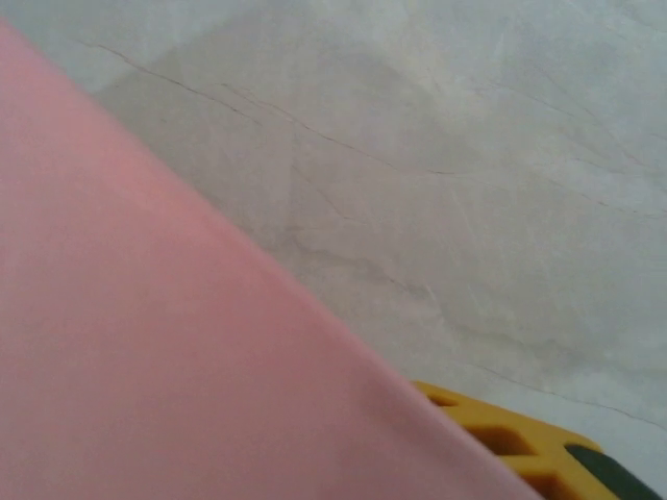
**Question:** Where along the depth axis is the surface at [649, 346], counting from the camera in cm?
**Answer:** 15.2 centimeters

**Question:** I'd like to know the distance between the surface at [649, 346] and the surface at [378, 60]. In cm, please.
**Answer:** 14.8 centimeters

**Question:** Can you estimate how far the surface at [651, 196] is from the surface at [461, 252] in cm?
**Answer:** 8.2 centimeters

**Question:** Depth estimate for the surface at [461, 252], please. In cm, please.
**Answer:** 15.0 centimeters

